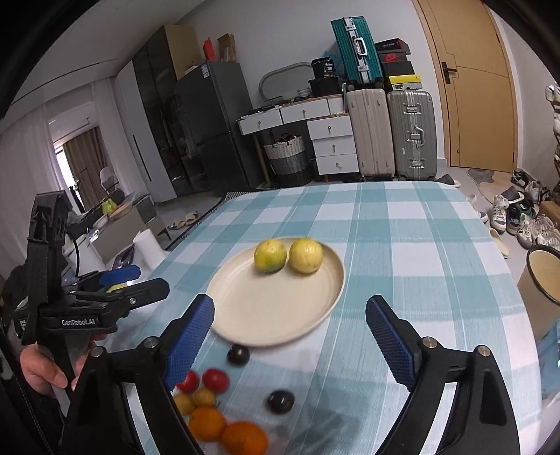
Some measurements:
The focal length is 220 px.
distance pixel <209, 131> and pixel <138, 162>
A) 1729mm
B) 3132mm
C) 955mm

A)

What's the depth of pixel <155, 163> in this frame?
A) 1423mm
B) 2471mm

B)

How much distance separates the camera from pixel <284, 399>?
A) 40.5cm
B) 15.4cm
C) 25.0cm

B)

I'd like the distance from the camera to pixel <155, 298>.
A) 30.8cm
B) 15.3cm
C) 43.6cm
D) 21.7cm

B)

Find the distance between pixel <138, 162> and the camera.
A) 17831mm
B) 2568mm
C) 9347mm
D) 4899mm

B)

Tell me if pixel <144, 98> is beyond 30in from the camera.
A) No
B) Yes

B)

